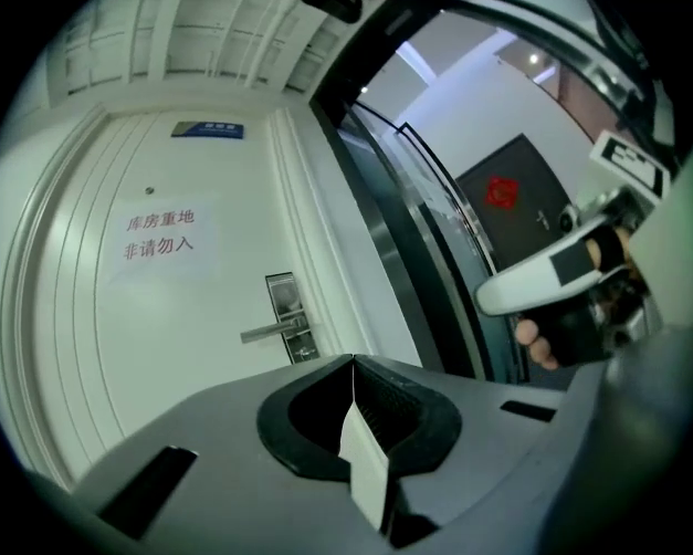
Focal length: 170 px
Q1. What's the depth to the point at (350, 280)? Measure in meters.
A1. 0.450 m

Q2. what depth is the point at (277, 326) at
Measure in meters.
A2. 0.356 m

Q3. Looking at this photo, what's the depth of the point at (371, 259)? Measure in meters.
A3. 0.576 m

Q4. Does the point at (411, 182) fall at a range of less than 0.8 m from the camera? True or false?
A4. True

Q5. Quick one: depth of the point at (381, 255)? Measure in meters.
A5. 0.589 m

